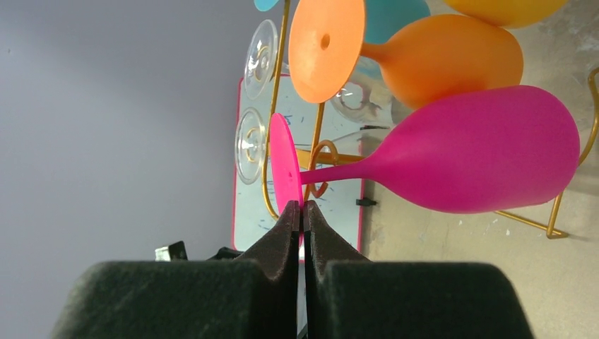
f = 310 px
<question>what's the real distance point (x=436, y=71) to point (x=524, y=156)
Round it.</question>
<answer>8 centimeters</answer>
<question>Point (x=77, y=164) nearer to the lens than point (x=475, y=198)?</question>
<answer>No</answer>
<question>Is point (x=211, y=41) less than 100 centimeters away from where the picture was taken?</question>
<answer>Yes</answer>
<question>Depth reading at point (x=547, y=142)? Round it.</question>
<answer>17 centimeters</answer>
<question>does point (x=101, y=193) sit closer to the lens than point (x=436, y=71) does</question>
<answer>No</answer>
